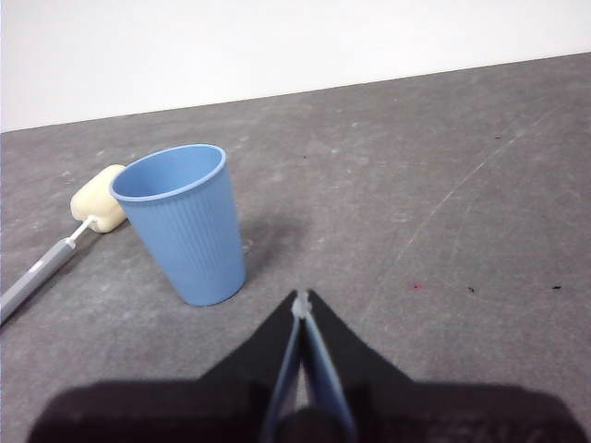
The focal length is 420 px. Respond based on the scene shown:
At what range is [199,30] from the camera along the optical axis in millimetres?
726

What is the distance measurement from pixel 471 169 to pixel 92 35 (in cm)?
70.9

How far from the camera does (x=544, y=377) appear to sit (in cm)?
22.6

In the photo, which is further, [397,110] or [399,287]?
[397,110]

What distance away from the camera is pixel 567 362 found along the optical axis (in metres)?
0.231

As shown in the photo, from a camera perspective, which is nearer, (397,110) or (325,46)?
(397,110)

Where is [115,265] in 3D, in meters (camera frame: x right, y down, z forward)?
(-0.178, 0.043, 0.399)

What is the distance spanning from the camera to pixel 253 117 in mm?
689

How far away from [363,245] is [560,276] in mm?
142

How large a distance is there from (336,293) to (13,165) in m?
0.672

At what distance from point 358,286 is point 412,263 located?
46 millimetres

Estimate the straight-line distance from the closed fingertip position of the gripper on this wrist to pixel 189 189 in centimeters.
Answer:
15.5

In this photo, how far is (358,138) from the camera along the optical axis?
1.765 feet

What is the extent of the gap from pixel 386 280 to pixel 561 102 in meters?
0.370

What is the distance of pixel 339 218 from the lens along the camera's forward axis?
39.3cm

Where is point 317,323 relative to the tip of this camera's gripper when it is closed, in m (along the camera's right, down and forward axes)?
(0.004, 0.000, -0.030)

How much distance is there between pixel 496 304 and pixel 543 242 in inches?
3.01

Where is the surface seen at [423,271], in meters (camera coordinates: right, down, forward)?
(0.090, 0.039, 0.312)

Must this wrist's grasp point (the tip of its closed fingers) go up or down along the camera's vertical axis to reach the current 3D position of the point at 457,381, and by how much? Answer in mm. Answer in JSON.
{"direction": "down", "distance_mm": 64}

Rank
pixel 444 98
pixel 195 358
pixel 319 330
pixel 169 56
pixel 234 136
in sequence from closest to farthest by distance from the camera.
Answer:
pixel 319 330
pixel 195 358
pixel 444 98
pixel 234 136
pixel 169 56

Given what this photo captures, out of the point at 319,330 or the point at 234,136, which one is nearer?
the point at 319,330

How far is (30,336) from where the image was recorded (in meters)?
0.335

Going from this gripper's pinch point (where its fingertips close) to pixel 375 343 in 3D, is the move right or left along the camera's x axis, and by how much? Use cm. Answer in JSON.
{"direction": "right", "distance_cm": 4.6}

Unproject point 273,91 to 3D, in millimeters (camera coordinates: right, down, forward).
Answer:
(-54, -237, 768)

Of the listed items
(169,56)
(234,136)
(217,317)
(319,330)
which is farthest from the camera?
(169,56)

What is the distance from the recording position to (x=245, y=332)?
11.60 inches

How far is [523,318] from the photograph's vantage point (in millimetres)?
260
